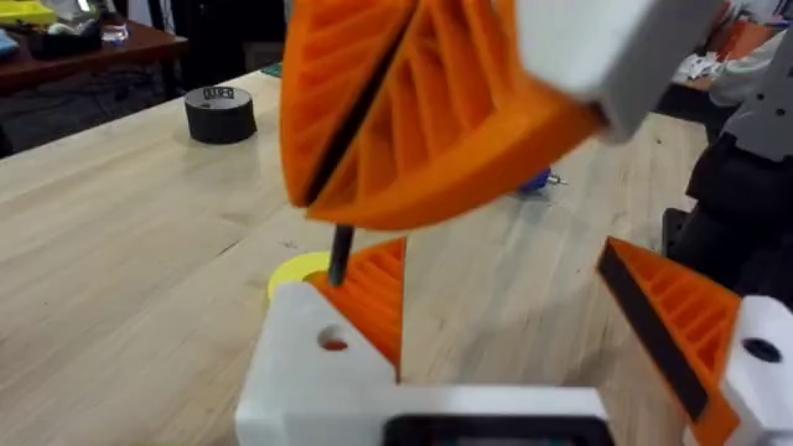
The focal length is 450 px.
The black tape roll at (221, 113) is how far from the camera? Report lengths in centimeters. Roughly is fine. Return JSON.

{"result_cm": 56}

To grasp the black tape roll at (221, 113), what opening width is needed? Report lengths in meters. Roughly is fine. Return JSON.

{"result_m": 0.08}

